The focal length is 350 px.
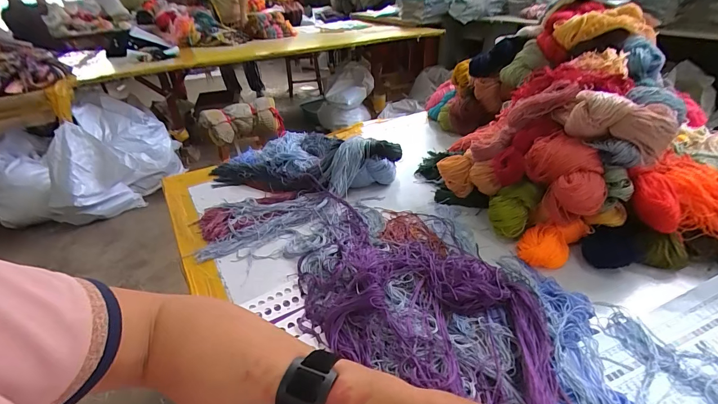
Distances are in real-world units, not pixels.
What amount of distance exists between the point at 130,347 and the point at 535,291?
465 mm

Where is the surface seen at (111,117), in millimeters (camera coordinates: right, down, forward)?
(-1540, -525, 2116)

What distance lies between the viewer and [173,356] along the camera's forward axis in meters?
0.262

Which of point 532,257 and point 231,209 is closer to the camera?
point 532,257

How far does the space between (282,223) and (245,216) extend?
7.6 cm

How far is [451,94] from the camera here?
103.7 cm

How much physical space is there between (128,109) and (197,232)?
78.49 inches

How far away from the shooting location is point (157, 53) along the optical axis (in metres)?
2.208

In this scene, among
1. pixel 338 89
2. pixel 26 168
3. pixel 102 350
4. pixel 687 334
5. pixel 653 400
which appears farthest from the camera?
pixel 338 89

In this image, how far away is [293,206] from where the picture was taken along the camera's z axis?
667 millimetres

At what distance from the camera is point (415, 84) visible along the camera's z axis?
2690mm

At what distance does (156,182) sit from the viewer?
213.4 cm

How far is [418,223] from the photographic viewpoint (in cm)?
62.6

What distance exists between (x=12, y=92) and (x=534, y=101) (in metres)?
2.465

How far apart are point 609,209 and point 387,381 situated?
0.450 metres

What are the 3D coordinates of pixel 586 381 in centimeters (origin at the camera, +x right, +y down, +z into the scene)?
(23.7, 18.7, 37.1)

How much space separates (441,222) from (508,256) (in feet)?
0.403

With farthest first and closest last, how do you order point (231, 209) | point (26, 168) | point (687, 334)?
1. point (26, 168)
2. point (231, 209)
3. point (687, 334)

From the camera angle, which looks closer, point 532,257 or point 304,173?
point 532,257

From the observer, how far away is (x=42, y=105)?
1776mm

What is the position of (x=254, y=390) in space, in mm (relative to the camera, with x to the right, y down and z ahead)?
(-76, 137, 249)

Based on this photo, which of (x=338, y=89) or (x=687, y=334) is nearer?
(x=687, y=334)

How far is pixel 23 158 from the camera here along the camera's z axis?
1915 millimetres
